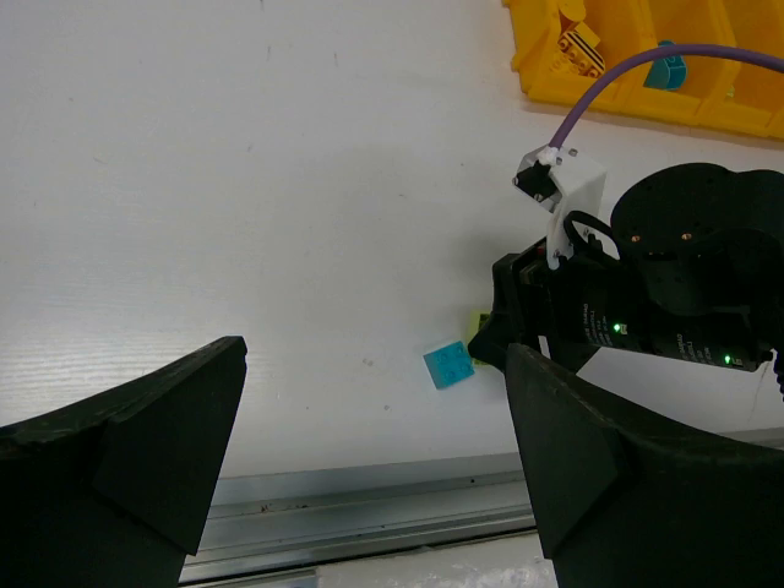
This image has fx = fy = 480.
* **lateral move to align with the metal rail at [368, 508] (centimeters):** left: 1.3
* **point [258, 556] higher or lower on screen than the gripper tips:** lower
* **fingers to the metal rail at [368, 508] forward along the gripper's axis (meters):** 0.031
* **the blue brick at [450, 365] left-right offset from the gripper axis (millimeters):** right: 54
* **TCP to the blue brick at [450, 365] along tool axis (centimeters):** 13.3
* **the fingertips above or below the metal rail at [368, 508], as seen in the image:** above
